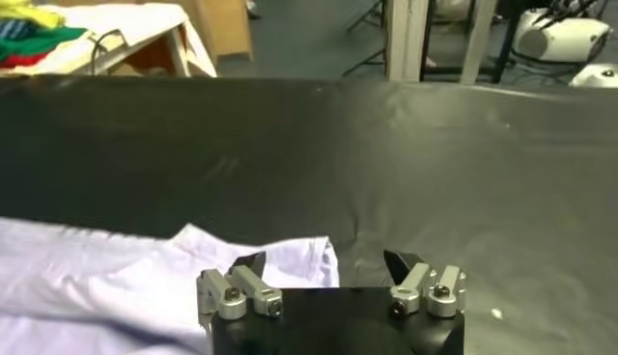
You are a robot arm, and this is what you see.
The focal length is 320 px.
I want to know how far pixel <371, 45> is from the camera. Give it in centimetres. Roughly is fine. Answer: 279
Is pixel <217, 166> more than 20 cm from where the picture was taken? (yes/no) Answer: yes
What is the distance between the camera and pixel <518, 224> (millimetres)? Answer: 310
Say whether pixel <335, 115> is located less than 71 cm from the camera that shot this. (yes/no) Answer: yes
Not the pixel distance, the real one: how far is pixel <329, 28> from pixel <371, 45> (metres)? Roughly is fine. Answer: 0.66
